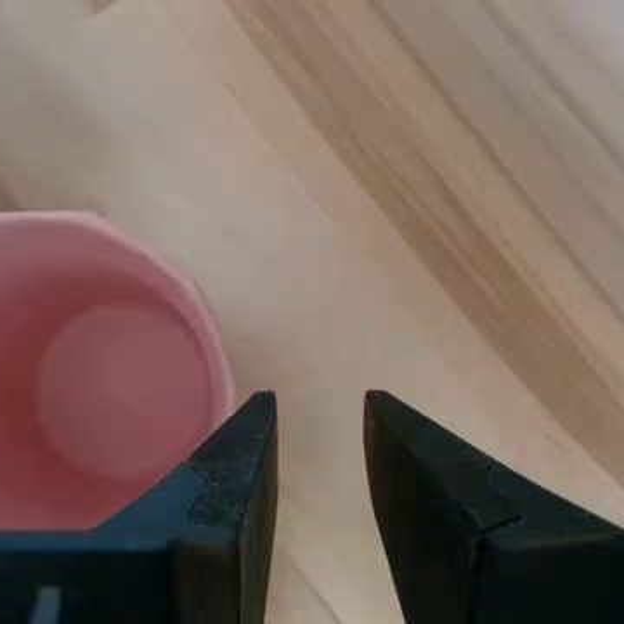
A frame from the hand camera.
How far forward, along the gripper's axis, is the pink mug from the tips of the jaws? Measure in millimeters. Close to 83 millimetres.
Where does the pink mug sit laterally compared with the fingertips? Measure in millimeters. About 100 millimetres left, I think.
